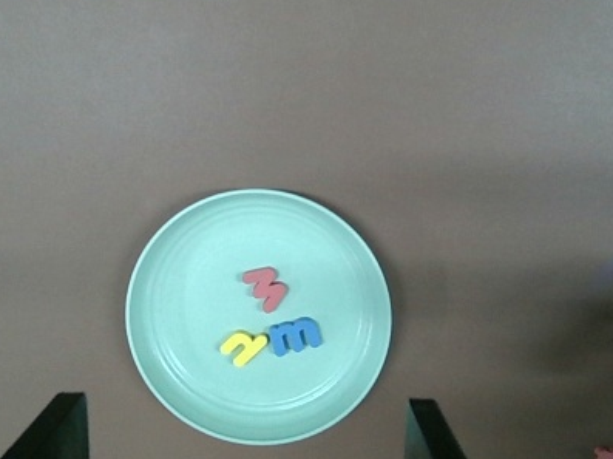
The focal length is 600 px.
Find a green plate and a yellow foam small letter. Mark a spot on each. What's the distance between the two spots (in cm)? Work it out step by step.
Green plate: at (189, 300), depth ≈ 47.0 cm
Yellow foam small letter: at (254, 345), depth ≈ 46.7 cm
Offset in the image plane ≈ 6.2 cm
Depth offset = 47.0 - 46.7 = 0.3 cm
Straight-line distance = sqrt(offset in the image plane^2 + depth offset^2) = sqrt(6.2^2 + 0.3^2) = 6.2 cm
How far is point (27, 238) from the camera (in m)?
0.472
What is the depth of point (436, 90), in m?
0.445
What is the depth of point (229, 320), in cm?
47.1
